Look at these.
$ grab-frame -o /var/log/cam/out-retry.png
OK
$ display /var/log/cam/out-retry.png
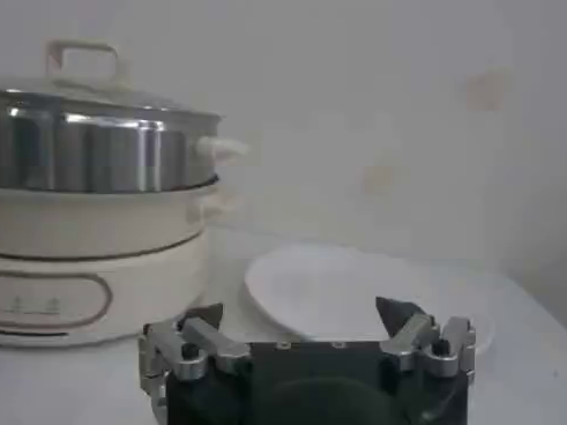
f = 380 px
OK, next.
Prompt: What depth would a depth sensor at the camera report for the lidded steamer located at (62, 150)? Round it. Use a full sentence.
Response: The scene depth at the lidded steamer located at (62, 150) is 0.30 m.

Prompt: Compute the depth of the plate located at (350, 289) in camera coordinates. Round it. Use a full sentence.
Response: The scene depth at the plate located at (350, 289) is 0.54 m.

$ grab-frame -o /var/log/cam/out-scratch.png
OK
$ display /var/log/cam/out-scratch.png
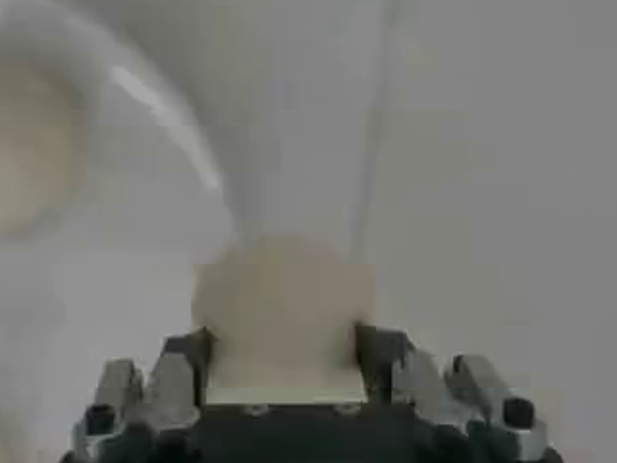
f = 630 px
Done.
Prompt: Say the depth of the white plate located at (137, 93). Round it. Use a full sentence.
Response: From the lens, the white plate located at (137, 93) is about 0.33 m away.

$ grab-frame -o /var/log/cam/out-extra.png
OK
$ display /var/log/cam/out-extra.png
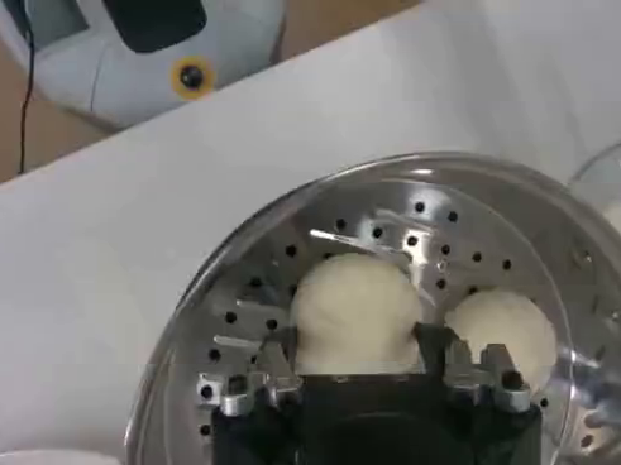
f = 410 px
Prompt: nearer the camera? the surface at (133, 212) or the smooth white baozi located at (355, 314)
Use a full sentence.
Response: Looking at the surface at (133, 212) and the smooth white baozi located at (355, 314), what sits nearer the lens is the smooth white baozi located at (355, 314).

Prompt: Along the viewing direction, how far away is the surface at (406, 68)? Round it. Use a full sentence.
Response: From where the picture was taken, the surface at (406, 68) is about 0.43 m away.

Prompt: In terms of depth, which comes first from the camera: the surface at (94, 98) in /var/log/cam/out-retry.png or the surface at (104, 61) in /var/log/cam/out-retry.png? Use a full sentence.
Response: Of the surface at (94, 98) in /var/log/cam/out-retry.png and the surface at (104, 61) in /var/log/cam/out-retry.png, the camera is closer to the surface at (94, 98) in /var/log/cam/out-retry.png.

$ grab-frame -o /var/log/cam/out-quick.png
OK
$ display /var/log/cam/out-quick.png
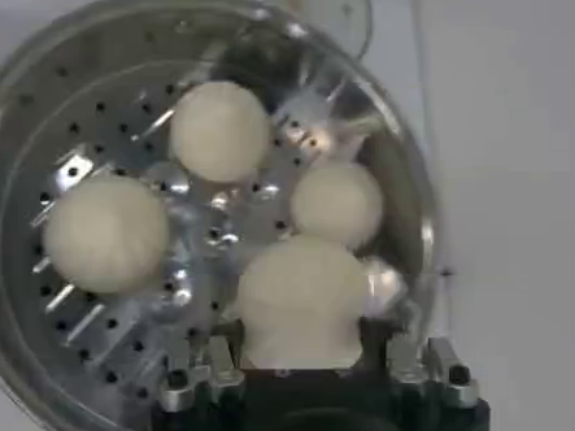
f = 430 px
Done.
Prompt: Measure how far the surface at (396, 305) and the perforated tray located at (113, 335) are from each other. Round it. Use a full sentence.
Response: A straight line from the surface at (396, 305) to the perforated tray located at (113, 335) would be 0.20 m long.

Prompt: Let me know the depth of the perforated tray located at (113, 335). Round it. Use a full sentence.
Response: Along the camera's viewing axis, the perforated tray located at (113, 335) is 0.27 m out.

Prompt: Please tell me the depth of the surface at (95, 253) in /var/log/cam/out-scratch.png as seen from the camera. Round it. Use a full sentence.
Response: The surface at (95, 253) in /var/log/cam/out-scratch.png has a depth from the camera of 0.34 m.

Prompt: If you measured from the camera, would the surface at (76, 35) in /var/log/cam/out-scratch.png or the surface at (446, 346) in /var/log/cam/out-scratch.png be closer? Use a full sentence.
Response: For the surface at (76, 35) in /var/log/cam/out-scratch.png versus the surface at (446, 346) in /var/log/cam/out-scratch.png, closer to the camera is the surface at (76, 35) in /var/log/cam/out-scratch.png.

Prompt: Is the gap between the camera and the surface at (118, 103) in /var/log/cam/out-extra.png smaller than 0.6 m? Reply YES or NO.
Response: NO

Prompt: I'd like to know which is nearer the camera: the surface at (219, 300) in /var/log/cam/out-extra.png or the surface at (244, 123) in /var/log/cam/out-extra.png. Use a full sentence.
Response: Comparing the surface at (219, 300) in /var/log/cam/out-extra.png with the surface at (244, 123) in /var/log/cam/out-extra.png, the nearer to the camera is the surface at (219, 300) in /var/log/cam/out-extra.png.

